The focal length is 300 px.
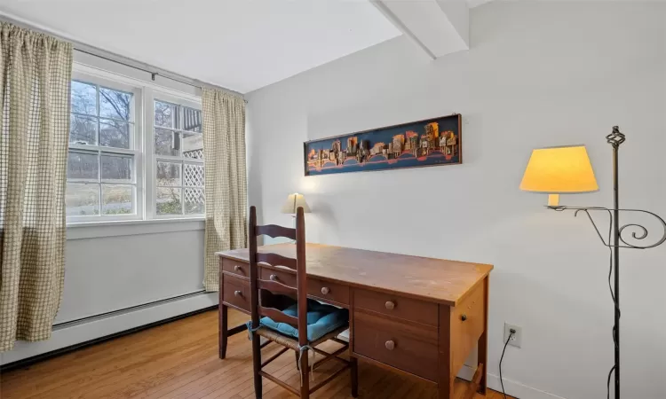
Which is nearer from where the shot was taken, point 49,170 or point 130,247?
point 49,170

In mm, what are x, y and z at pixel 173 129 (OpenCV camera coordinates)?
(-1582, -692, 3004)

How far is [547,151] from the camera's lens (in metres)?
1.42

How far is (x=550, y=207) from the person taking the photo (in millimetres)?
1486

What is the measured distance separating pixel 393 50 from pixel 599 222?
164 cm

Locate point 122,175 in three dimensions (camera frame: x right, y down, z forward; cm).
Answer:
(-186, -22, 268)

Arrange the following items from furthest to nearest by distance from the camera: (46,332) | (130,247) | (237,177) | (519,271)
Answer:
1. (237,177)
2. (130,247)
3. (46,332)
4. (519,271)

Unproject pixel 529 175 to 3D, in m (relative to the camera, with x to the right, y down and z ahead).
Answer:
(0.94, -0.12, 1.45)

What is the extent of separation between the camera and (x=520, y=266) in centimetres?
172

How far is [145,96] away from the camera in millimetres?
2754

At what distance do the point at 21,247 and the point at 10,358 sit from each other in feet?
2.46

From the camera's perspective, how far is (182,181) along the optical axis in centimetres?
308

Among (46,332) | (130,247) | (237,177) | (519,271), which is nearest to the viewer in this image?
(519,271)

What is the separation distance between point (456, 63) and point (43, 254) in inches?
118

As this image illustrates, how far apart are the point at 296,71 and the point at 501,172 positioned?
6.47 ft

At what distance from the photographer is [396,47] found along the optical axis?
2.19 meters

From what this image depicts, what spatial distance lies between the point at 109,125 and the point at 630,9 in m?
3.53

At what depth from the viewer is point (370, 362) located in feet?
4.58

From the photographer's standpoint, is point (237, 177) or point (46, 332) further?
point (237, 177)

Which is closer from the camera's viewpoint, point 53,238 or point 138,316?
point 53,238

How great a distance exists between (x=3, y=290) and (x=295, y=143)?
7.44 feet

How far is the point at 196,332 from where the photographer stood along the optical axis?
2623 mm

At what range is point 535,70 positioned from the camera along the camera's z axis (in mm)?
1670
